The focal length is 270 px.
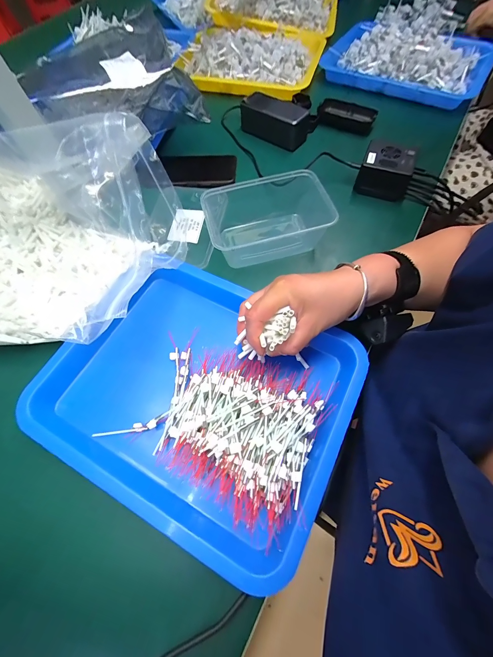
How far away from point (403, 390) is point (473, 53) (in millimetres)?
784

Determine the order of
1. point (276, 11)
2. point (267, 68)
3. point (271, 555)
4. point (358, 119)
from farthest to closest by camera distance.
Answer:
point (276, 11), point (267, 68), point (358, 119), point (271, 555)

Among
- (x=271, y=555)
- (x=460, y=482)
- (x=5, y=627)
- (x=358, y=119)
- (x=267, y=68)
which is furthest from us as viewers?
(x=267, y=68)

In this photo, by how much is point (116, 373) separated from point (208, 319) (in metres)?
0.140

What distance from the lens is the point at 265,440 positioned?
0.267 m

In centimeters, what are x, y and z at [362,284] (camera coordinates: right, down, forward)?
(11.6, -4.4, 27.1)

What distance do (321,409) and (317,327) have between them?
9.4 centimetres

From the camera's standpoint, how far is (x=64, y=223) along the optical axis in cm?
39.9

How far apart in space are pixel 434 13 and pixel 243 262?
0.932 m

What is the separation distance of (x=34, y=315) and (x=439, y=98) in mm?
819

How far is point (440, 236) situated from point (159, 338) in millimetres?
390

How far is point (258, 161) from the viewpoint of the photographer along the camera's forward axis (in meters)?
0.505

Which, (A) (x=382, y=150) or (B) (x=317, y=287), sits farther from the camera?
(A) (x=382, y=150)

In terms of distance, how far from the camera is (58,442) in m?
0.282

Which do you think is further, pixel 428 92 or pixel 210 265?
pixel 428 92

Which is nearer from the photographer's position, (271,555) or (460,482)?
(460,482)

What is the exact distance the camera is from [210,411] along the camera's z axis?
28.2cm

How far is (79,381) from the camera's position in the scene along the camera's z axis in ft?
1.114

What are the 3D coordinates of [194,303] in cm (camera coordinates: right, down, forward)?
(-7.2, -3.5, 37.7)

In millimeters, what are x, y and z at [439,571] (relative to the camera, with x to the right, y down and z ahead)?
(106, 133, 148)

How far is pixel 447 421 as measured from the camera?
0.706 ft

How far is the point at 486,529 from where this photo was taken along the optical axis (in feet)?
0.455

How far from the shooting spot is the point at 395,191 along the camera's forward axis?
0.449 metres
